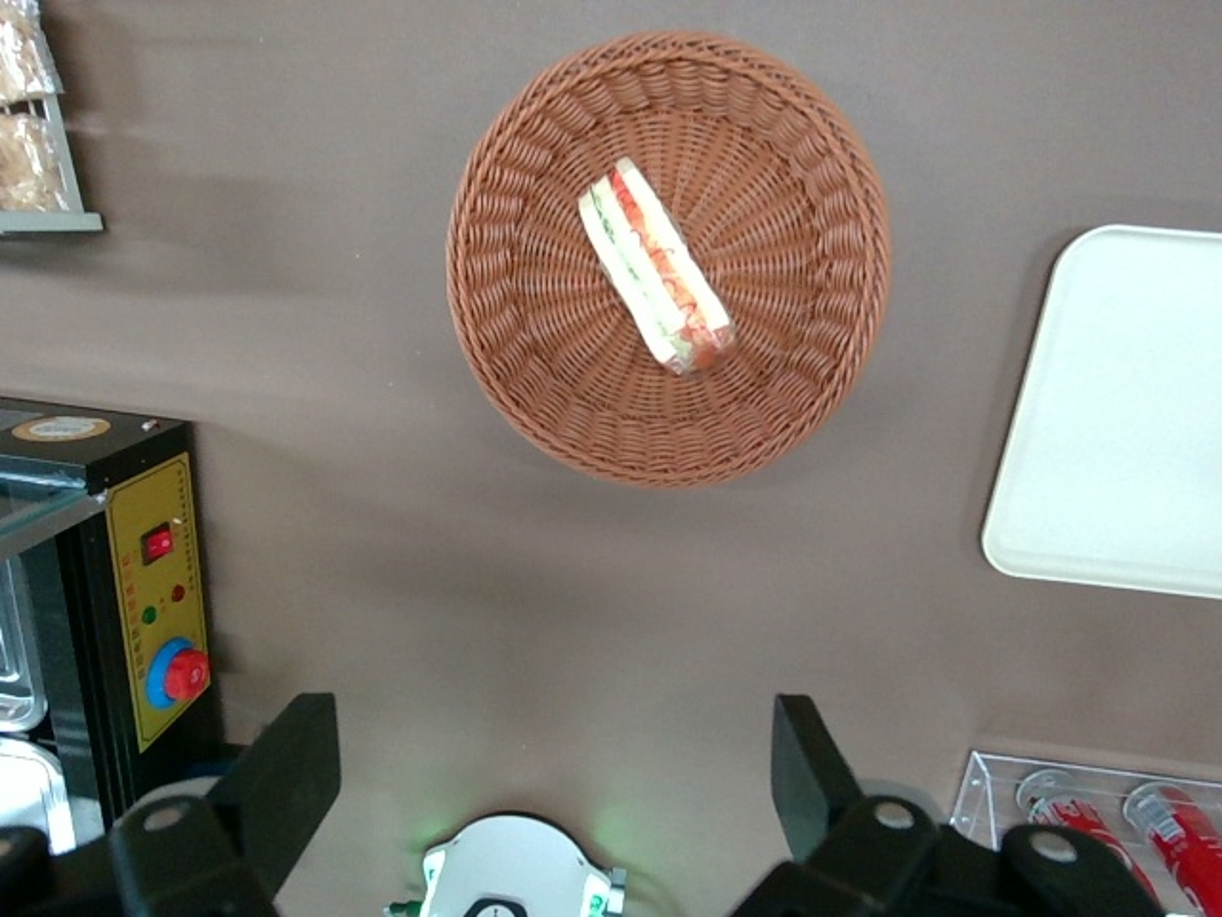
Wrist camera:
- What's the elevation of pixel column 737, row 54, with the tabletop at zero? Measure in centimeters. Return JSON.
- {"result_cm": 5.2}
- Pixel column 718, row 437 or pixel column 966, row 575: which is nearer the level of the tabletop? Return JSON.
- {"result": "pixel column 966, row 575"}
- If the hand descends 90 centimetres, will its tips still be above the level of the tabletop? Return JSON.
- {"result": false}
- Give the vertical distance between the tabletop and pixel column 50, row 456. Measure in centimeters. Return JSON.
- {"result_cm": 11.4}
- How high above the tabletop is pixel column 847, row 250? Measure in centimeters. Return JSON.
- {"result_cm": 3.5}
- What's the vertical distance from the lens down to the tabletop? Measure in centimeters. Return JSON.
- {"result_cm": 56.0}
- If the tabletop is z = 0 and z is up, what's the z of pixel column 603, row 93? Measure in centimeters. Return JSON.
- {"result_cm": 3.1}
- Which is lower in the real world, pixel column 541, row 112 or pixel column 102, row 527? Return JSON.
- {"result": "pixel column 541, row 112"}
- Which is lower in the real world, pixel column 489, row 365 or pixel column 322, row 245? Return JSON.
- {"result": "pixel column 322, row 245"}
